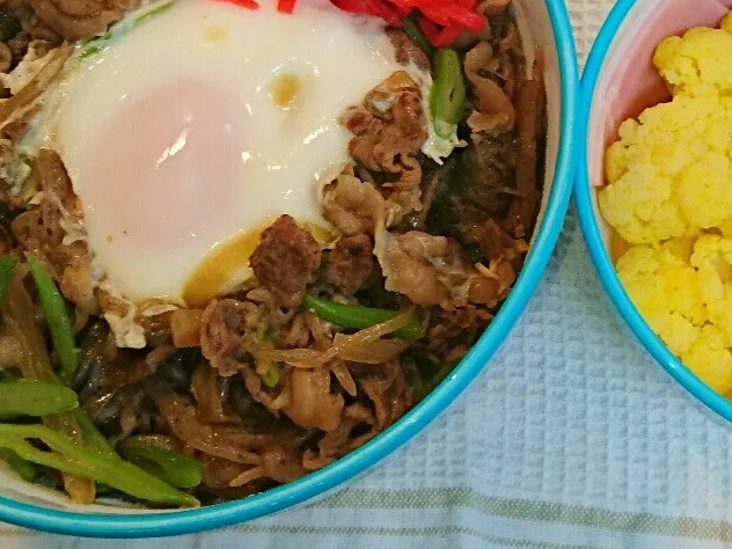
<question>how far apart the poached egg located at <205, 134> and the cauliflower floret located at <687, 166>
Options: 15.5 centimeters | 9.8 centimeters</question>
<answer>9.8 centimeters</answer>
<question>Tell me the distance from the viewpoint to the green bean located at <82, 462>.
Options: 15.0 centimeters | 30.4 centimeters</question>
<answer>30.4 centimeters</answer>
<question>How far does the camera sit from the poached egg?
Options: 16.5 centimeters | 31.4 centimeters</question>
<answer>31.4 centimeters</answer>
<question>Compute the depth of the spot at <331, 248> in camera coordinates.
Options: 18.9 centimeters | 31.0 centimeters</question>
<answer>31.0 centimeters</answer>
<question>Depth reading at the spot at <609, 463>?
Options: 33.9 centimeters | 14.8 centimeters | 22.4 centimeters</question>
<answer>33.9 centimeters</answer>
<question>Give the 3D distance separating the spot at <261, 257> and the pink ham located at <638, 53>.
Options: 8.7 centimeters | 5.9 centimeters</question>
<answer>8.7 centimeters</answer>
<question>I want to know how far the green bean located at <82, 462> is from the spot at <609, 463>.
Options: 5.3 centimeters | 2.5 centimeters | 11.3 centimeters</question>
<answer>11.3 centimeters</answer>
<question>What's the distance from my viewpoint to the cauliflower floret located at <687, 166>?
Options: 119.0 centimeters | 60.4 centimeters | 30.6 centimeters</question>
<answer>30.6 centimeters</answer>
